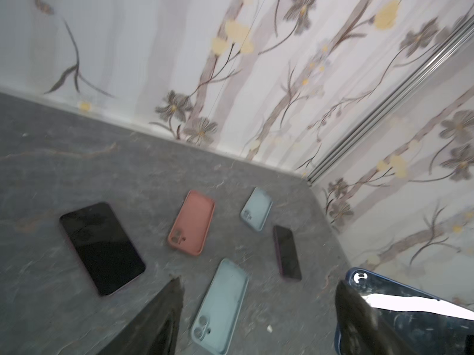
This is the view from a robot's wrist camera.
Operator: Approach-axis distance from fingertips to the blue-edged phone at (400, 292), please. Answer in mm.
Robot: Estimated 53 millimetres.
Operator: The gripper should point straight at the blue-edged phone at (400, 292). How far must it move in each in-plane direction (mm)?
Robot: The move is 128 millimetres right and 81 millimetres down.
